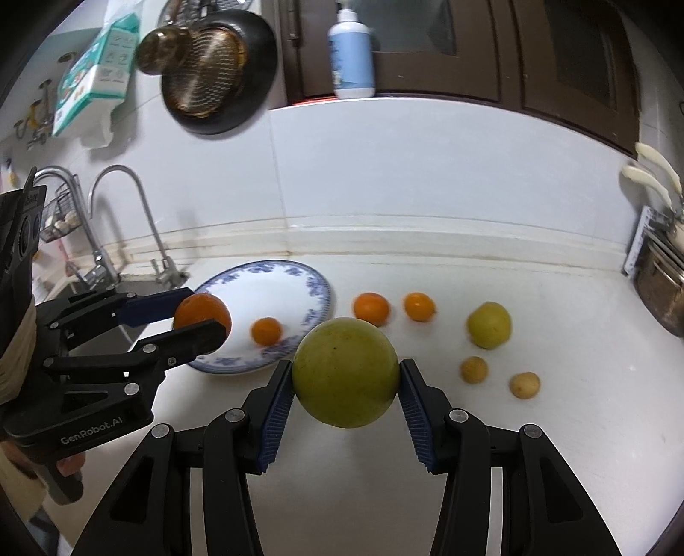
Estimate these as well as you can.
With x counting up from the image's left edge, would assigning the small orange at (371, 307)'s x to the yellow fruit at (490, 325) by mistake give an x that is too small or too large?
=> too small
If a plate must go to the right of both the small orange at (371, 307) and the yellow fruit at (490, 325) in the image, which one must it go beside, the small orange at (371, 307) or the yellow fruit at (490, 325)?
=> the yellow fruit
If a depth image from this camera shows near things brighter, would the big yellow-green round fruit at (345, 365) appear brighter than the yellow fruit at (490, 325)?
=> yes
